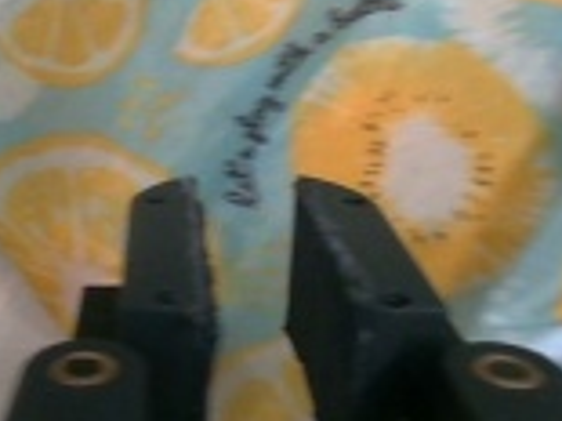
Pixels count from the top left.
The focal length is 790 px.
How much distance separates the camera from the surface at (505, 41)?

Estimated at 0.162 metres.

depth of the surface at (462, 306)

Its depth is about 0.140 metres.

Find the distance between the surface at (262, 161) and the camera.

Roughly 0.143 metres.

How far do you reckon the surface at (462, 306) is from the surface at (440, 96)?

Somewhere around 0.043 metres.

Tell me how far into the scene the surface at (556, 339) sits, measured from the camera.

Roughly 0.144 metres.

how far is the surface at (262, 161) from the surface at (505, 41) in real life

Looks like 0.057 metres.

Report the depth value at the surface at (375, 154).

0.153 metres.

